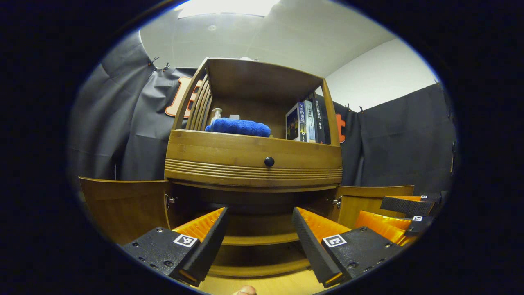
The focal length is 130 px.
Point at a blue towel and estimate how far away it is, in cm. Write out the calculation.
Pixel: (239, 126)
Edge pixels: (211, 124), (270, 129)
Size in the image = √((270 − 211)² + (129 − 124)²) = 59 px
Real size ≈ 17.4 cm
Depth = focal length × real size / size in the image = 130 × 17.4 / 59 = 38.3 cm
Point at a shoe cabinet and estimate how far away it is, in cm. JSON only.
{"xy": [254, 164], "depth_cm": 32.1}
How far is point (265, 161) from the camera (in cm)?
32.1
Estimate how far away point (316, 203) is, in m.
0.468
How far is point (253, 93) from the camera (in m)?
0.699
